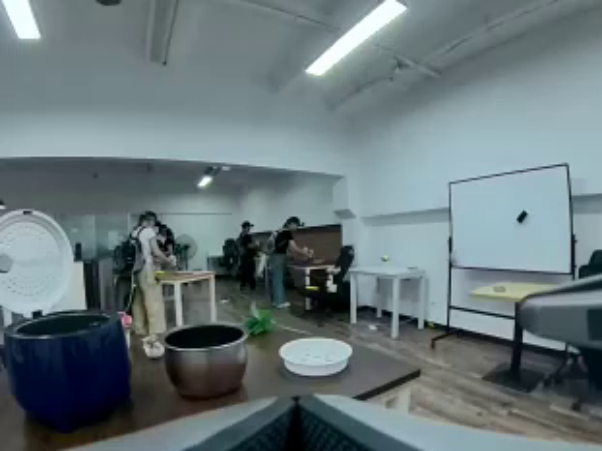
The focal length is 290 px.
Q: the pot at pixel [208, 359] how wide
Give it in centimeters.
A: approx. 19.3 centimeters
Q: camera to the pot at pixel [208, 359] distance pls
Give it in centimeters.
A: approx. 62.0 centimeters
